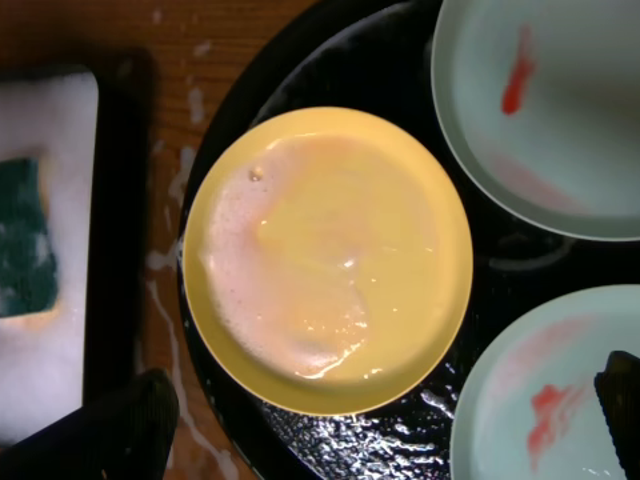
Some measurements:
In a horizontally flipped, selfie-style version of this photo, is the green sponge at column 2, row 184 on the right or left?
Right.
Which side of the image centre has room free of the green sponge at column 2, row 184, right or left?
Right.
